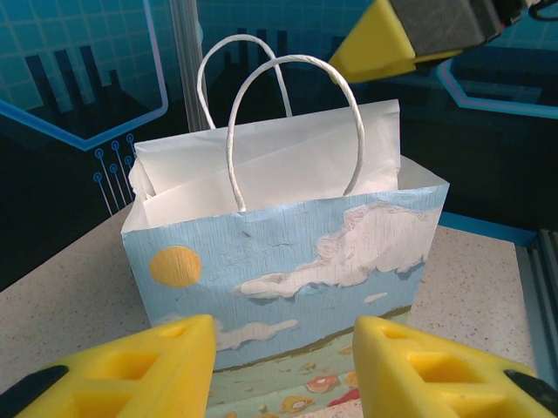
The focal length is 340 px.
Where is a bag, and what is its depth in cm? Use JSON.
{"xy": [323, 252], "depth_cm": 22.7}
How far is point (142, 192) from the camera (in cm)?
25.5
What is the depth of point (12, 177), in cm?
48.1
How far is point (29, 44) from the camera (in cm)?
46.3
